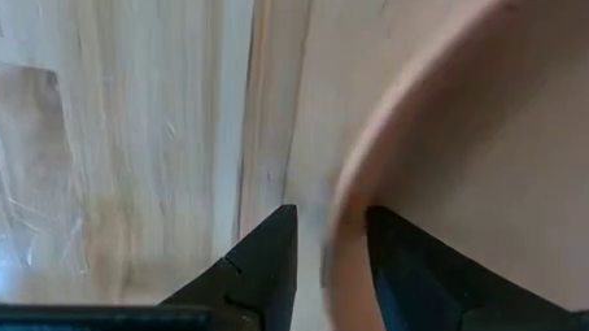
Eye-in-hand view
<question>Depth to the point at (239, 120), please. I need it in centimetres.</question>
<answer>10.2 centimetres.</answer>
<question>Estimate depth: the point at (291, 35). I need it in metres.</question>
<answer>0.090 metres.</answer>
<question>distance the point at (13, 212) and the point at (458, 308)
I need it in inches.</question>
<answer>4.8 inches.</answer>
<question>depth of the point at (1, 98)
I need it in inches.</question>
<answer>4.1 inches.</answer>
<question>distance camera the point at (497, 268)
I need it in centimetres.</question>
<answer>12.4 centimetres.</answer>
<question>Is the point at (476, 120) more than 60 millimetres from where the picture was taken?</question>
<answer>Yes.</answer>
